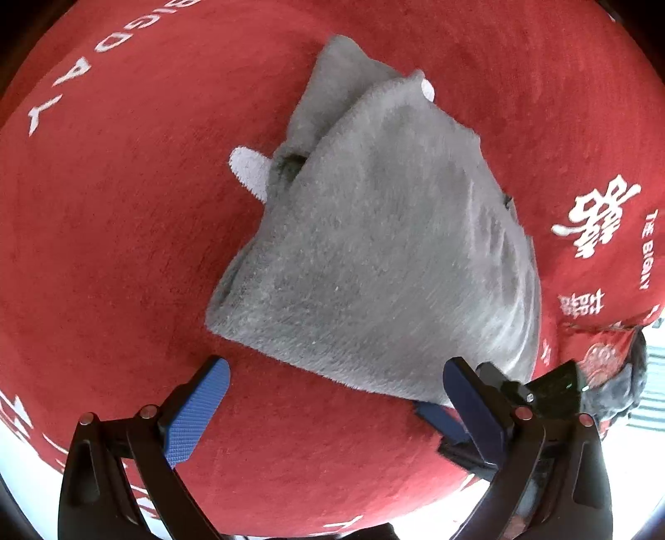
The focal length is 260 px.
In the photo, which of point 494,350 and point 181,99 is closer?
point 181,99

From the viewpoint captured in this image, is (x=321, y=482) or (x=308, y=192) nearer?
(x=308, y=192)

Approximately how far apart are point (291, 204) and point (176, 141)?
0.301 feet

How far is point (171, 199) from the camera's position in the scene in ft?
0.39

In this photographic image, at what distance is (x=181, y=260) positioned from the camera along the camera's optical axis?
0.404ft

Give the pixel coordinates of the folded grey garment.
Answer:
[385,248]

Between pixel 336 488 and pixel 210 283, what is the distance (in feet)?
0.68

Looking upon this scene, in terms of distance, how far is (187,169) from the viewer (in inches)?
4.87

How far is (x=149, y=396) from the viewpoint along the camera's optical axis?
0.11 m

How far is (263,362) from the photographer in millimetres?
146

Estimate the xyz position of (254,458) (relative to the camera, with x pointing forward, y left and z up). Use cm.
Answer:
(14.2, 5.6, -12.5)

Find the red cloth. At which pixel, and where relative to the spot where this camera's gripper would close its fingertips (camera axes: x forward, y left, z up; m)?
(124, 248), offset (-0.025, 0.116, 0.053)

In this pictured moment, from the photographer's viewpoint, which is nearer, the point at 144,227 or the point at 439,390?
the point at 144,227

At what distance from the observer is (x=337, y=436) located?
0.18m

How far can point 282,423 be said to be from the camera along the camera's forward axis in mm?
153

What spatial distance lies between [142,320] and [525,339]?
0.37 meters

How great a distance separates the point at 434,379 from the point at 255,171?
18.6 cm

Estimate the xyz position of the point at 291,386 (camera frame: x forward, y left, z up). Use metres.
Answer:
(0.156, 0.028, -0.069)

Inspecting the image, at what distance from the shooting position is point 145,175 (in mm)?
110
